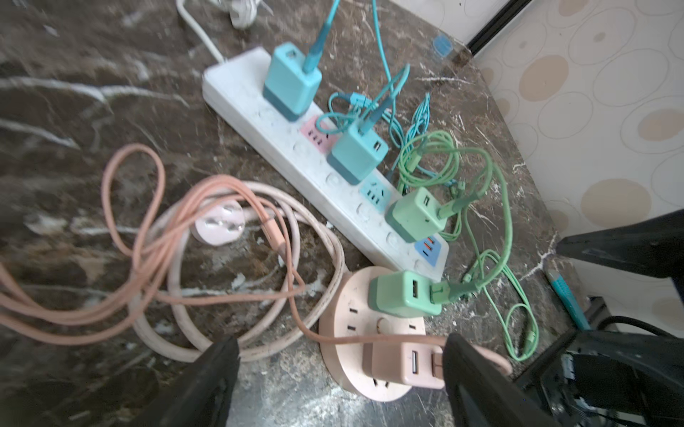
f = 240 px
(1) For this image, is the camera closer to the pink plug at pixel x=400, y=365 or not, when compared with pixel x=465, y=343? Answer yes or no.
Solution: No.
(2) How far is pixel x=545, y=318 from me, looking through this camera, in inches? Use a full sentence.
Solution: Pixel x=545, y=318 is at a depth of 15.9 inches.
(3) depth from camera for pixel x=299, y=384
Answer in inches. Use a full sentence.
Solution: In this image, the depth of pixel x=299, y=384 is roughly 7.4 inches.
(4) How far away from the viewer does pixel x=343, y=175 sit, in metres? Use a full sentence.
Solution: In camera coordinates, pixel x=343, y=175 has a depth of 0.240 metres.
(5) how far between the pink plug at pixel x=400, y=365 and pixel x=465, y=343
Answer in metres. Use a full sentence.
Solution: Measured in 3D, the distance from the pink plug at pixel x=400, y=365 to pixel x=465, y=343 is 0.086 metres.
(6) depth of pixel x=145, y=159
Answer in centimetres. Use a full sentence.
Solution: The camera is separated from pixel x=145, y=159 by 18.8 centimetres.
